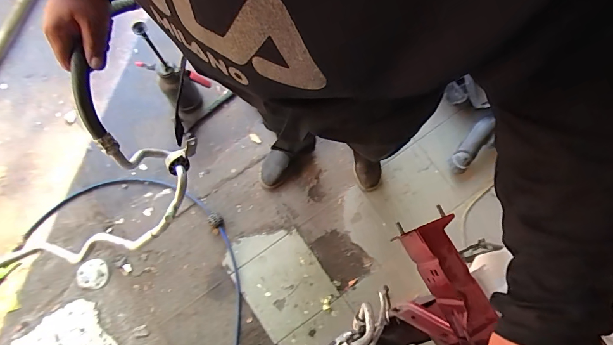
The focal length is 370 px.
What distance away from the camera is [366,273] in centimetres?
140.4

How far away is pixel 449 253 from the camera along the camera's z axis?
0.607 metres

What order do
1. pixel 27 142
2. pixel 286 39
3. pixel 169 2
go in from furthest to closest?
pixel 27 142
pixel 169 2
pixel 286 39

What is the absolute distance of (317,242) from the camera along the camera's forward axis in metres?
1.426

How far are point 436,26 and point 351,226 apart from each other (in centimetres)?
120.6

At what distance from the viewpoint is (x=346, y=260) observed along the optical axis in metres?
1.411

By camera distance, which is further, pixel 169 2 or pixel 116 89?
pixel 116 89

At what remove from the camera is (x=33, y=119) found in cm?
150.5

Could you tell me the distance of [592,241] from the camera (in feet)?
1.088

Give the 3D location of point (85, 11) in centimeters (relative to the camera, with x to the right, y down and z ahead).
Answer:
(-28.8, -21.1, 48.2)

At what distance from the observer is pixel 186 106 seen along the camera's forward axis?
150.4cm

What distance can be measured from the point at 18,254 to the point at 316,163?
3.958 feet

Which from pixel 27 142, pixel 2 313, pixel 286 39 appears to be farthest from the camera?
pixel 27 142

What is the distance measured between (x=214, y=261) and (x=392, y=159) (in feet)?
2.650

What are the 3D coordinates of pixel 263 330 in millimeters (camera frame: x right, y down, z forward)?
(-158, 583, 1365)

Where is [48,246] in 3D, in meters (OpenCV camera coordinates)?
(-0.526, 0.150, 0.751)

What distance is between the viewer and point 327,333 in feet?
4.410

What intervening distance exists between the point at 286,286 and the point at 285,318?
0.112 metres

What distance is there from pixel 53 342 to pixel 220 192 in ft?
2.563

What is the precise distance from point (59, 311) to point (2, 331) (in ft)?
0.645

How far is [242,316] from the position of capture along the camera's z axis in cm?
136.9

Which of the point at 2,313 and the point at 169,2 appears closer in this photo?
the point at 169,2

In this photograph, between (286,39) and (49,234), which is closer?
(286,39)
